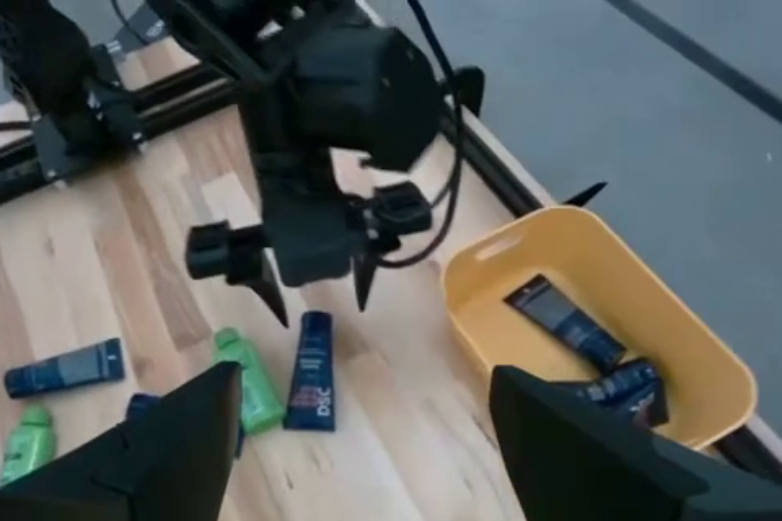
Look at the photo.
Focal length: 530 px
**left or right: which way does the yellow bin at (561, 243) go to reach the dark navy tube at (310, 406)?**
left

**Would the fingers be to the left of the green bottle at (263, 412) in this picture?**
nope

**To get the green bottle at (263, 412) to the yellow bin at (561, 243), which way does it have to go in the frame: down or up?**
up

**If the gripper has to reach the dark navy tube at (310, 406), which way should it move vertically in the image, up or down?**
down

